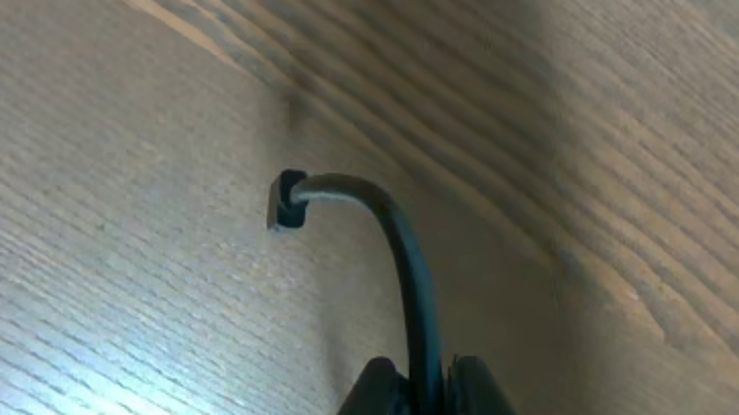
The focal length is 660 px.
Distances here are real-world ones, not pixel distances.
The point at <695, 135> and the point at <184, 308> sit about 23 cm from each other.
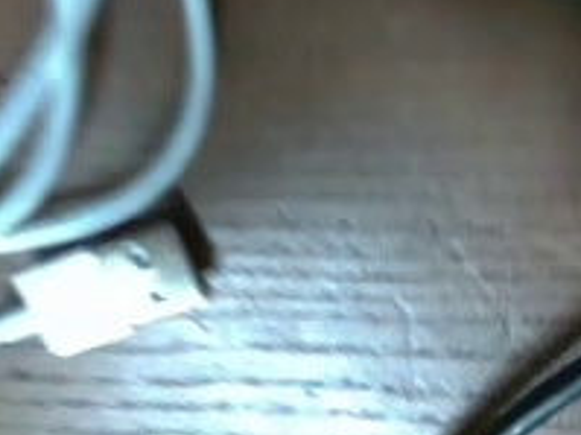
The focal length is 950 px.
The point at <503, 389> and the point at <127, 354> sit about 6 cm from each other.
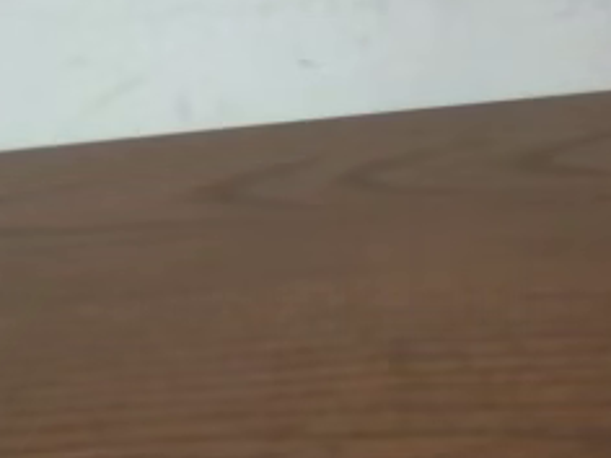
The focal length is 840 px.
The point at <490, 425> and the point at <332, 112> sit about 33 cm from each other.
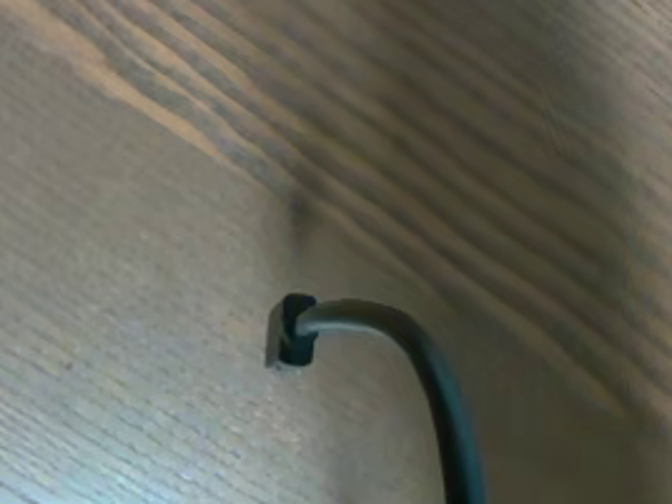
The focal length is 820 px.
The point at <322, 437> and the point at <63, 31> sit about 14 cm from each other.
